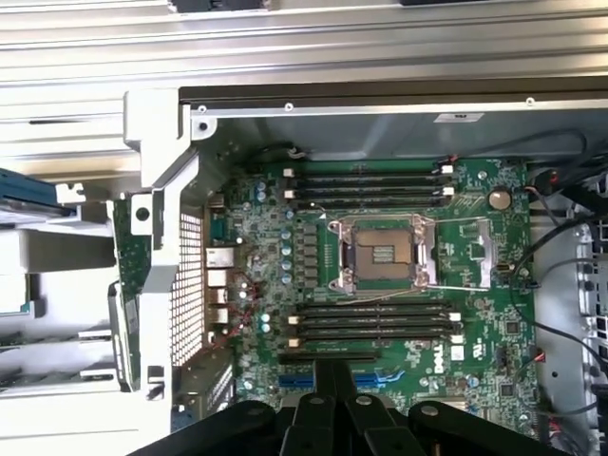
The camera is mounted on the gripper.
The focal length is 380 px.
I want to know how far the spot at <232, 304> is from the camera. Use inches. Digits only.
14
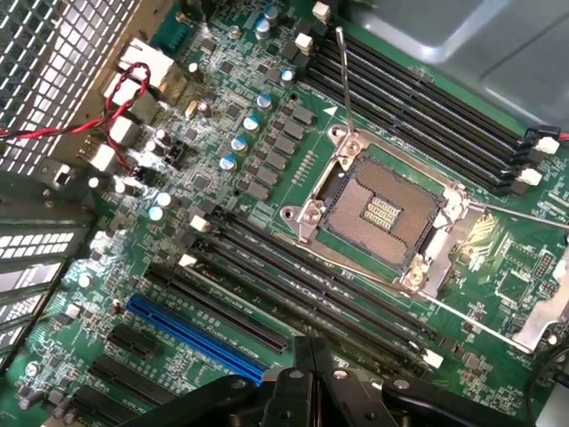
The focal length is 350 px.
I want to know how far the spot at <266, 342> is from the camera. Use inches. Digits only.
8
